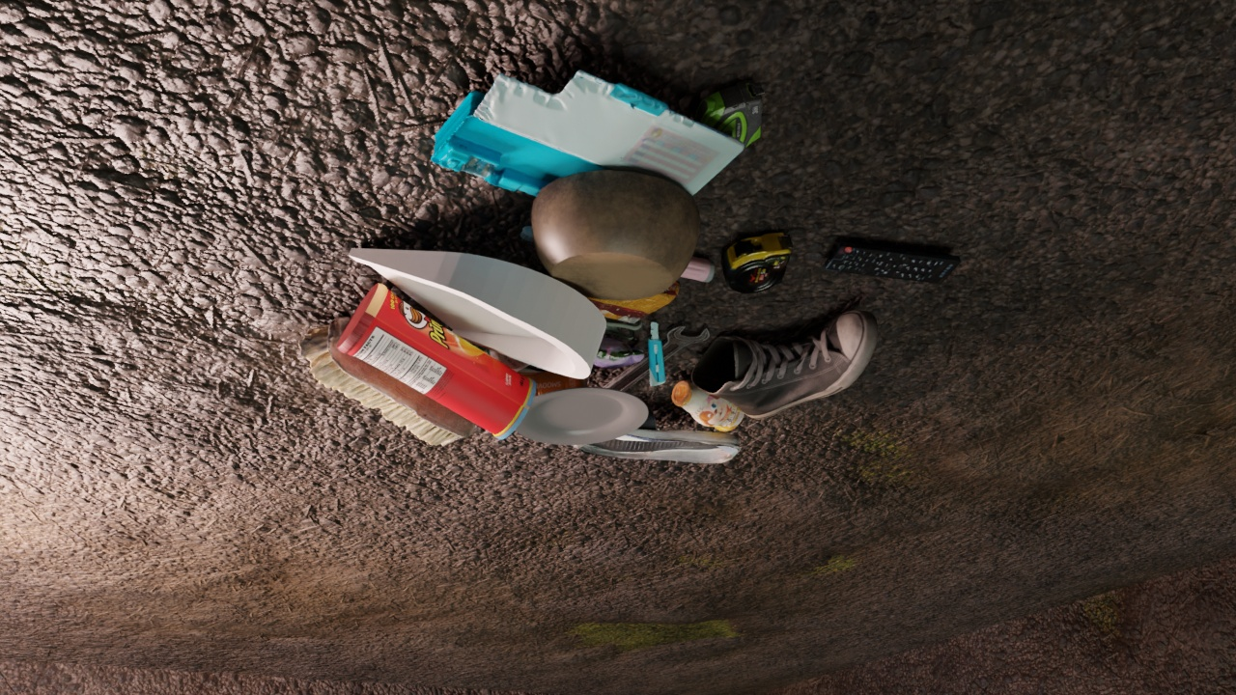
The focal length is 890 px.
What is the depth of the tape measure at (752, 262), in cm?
97.9
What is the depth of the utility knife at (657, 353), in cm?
113.1
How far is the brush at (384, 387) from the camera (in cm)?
110.1
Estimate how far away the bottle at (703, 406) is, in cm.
122.6
